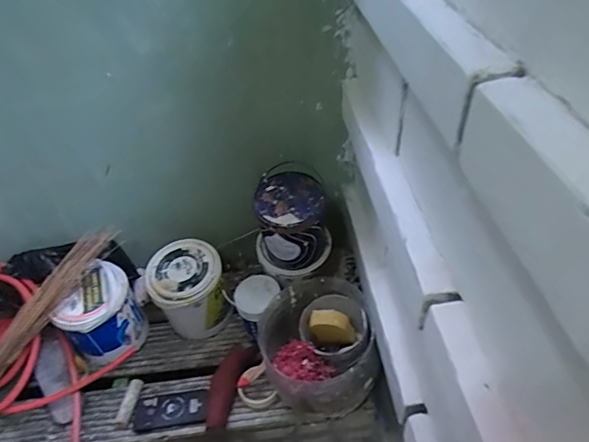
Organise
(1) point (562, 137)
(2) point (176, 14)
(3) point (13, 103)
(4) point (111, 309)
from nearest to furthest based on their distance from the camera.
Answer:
(1) point (562, 137) → (3) point (13, 103) → (2) point (176, 14) → (4) point (111, 309)

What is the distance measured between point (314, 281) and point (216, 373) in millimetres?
321

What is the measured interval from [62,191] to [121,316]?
1.150 feet

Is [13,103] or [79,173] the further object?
[79,173]

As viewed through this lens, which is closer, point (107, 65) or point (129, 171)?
point (107, 65)

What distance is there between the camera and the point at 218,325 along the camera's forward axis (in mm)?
1142

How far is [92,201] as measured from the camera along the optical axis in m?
1.225

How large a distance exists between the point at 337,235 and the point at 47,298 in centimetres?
71.9

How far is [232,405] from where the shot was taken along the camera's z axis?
99.8cm

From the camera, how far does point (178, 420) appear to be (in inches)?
39.11

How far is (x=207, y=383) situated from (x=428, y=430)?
0.536 metres

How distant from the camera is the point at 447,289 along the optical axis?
0.547 meters

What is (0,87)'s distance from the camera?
703 mm

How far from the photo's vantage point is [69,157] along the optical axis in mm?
1031

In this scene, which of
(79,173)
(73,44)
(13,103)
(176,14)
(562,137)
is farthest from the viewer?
(79,173)

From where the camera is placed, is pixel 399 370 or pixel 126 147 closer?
pixel 399 370

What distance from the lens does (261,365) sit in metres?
1.042

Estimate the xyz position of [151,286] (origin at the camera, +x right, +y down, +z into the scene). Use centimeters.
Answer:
(-32.7, 14.9, 103.5)

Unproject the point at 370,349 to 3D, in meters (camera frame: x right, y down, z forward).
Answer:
(0.145, 0.245, 0.869)

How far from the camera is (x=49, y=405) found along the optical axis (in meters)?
1.006

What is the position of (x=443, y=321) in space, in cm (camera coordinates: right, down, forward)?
(17.1, 11.6, 52.3)

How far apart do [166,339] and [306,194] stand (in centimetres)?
55.0

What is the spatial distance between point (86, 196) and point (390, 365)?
87.7 cm
